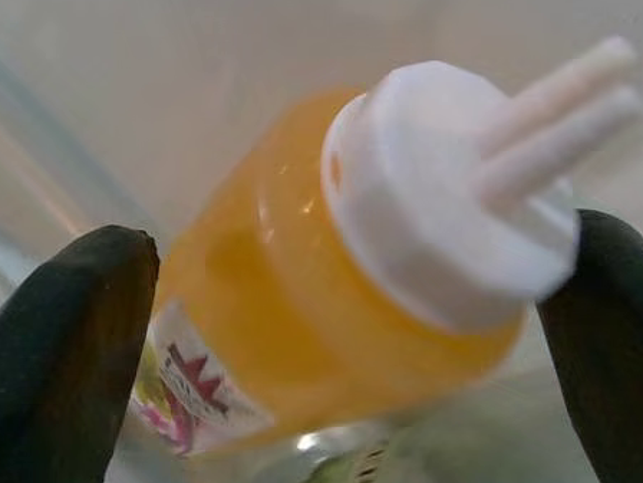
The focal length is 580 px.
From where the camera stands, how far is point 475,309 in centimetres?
7.6

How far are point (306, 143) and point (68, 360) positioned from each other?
0.040m

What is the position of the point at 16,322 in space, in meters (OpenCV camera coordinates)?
(-0.035, 0.009, 0.065)

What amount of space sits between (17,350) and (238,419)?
0.071m

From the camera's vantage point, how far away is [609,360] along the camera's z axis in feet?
0.242

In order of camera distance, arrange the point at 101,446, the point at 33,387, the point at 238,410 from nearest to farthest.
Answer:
the point at 33,387 → the point at 101,446 → the point at 238,410

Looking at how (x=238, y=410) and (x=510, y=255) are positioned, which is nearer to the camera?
(x=510, y=255)

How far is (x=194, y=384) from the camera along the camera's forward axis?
0.126 m

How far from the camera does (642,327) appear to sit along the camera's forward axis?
7.1 centimetres

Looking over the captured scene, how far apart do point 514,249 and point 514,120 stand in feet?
0.052

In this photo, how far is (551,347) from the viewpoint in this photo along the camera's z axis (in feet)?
0.287

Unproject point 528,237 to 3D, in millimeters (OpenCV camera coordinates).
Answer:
(26, 0, 74)

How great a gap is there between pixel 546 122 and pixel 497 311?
2.5cm

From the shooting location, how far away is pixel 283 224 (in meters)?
0.080

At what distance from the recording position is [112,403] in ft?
0.273

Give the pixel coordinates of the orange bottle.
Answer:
(312, 308)

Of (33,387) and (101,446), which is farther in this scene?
(101,446)

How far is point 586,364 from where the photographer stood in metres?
0.077
